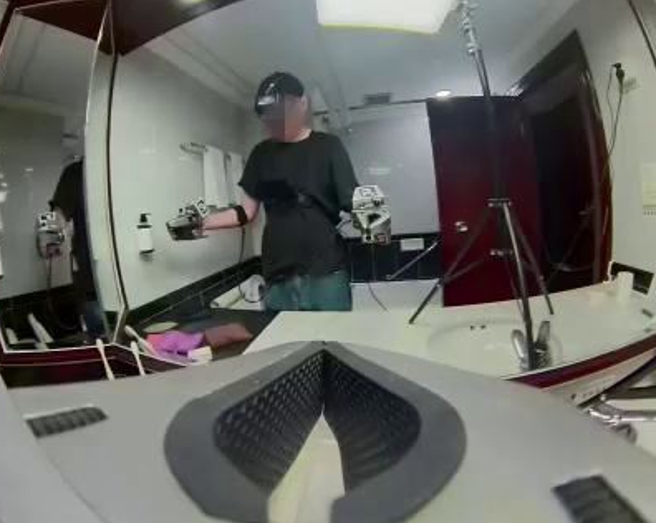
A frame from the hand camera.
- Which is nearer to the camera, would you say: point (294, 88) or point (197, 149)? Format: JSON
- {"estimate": "point (294, 88)"}
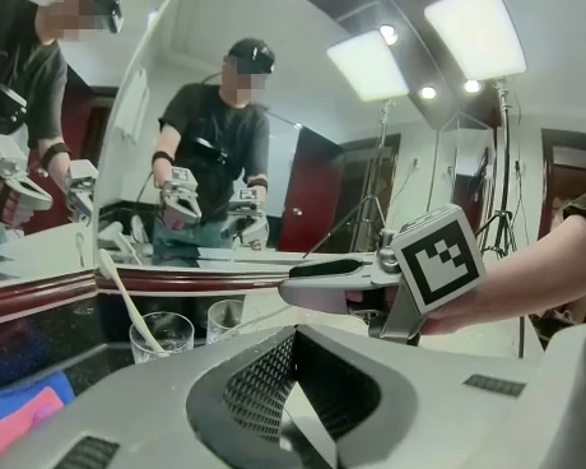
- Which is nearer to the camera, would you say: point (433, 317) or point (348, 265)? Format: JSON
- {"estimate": "point (433, 317)"}
